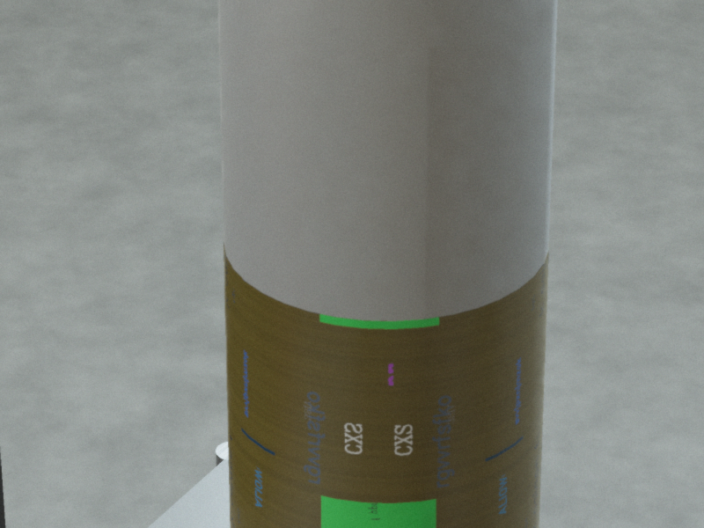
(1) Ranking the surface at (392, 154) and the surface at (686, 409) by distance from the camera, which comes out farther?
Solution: surface at (686, 409)
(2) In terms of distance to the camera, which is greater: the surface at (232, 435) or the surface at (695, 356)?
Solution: surface at (695, 356)
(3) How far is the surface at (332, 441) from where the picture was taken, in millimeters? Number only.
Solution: 815
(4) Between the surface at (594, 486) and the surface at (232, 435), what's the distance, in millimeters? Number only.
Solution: 2035
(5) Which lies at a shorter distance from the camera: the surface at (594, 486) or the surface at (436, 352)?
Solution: surface at (436, 352)
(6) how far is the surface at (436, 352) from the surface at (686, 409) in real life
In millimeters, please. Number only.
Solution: 2201
